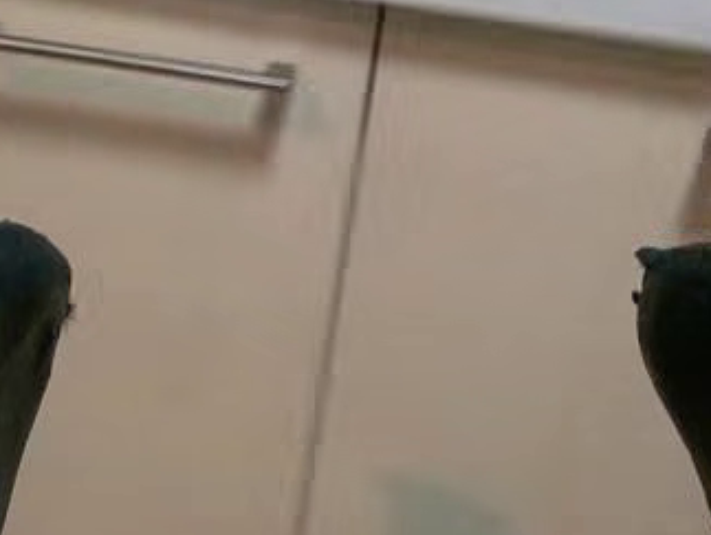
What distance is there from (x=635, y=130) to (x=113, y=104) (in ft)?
1.035

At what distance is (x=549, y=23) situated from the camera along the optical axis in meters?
0.485

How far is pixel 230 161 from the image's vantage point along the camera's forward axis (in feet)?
1.814

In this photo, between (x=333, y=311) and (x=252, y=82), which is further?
(x=333, y=311)

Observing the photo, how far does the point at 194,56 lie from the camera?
52.0 centimetres

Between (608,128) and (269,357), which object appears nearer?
(608,128)

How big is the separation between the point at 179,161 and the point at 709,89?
1.040 ft

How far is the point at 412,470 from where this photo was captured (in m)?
0.663

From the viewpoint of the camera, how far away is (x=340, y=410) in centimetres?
64.3

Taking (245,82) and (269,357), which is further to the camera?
(269,357)

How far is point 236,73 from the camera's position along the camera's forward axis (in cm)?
51.5

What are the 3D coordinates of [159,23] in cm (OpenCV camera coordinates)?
(-11.8, -14.6, 51.1)

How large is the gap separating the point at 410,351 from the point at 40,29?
1.048 ft

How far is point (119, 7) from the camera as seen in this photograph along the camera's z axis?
50.7 cm

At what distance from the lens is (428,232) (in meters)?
0.568

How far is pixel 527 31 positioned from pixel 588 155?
0.085 m

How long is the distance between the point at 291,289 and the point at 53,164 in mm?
178

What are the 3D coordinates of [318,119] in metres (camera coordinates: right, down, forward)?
(-0.024, -0.090, 0.536)

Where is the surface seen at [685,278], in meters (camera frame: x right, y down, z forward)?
(0.034, 0.001, 0.096)

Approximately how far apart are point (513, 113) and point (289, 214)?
0.154 m

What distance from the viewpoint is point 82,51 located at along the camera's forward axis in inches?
20.04
